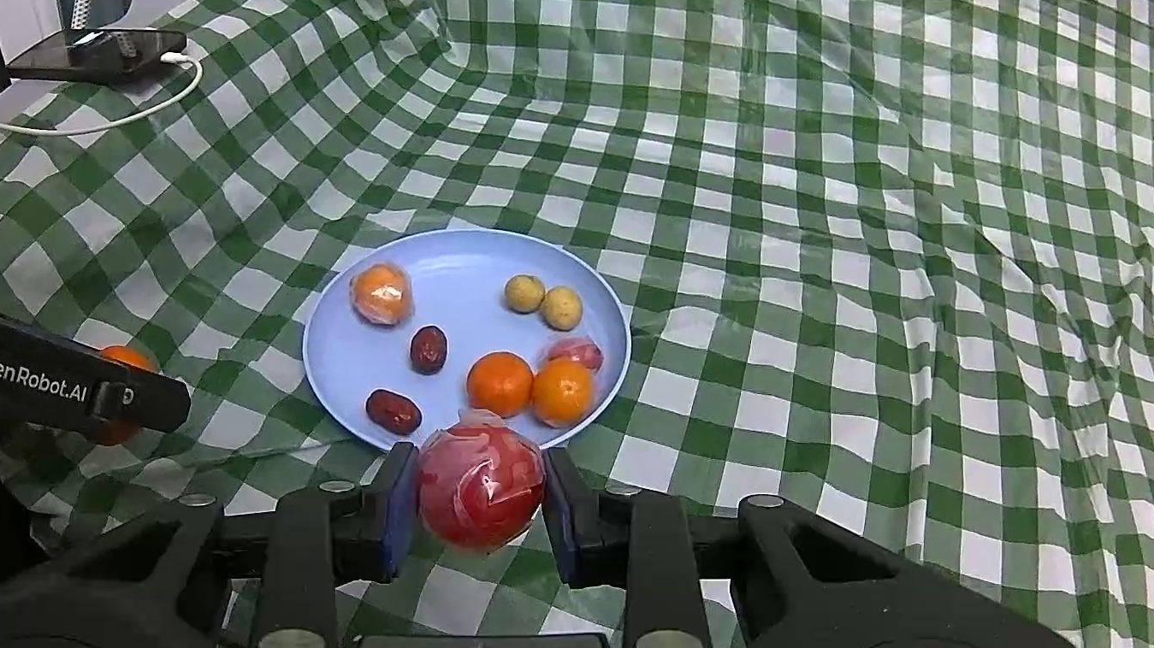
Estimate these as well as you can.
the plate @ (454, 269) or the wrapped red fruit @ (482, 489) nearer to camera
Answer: wrapped red fruit
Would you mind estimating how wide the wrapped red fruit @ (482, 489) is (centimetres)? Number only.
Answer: 2.8
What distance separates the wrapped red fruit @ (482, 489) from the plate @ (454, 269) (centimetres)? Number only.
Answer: 32.7
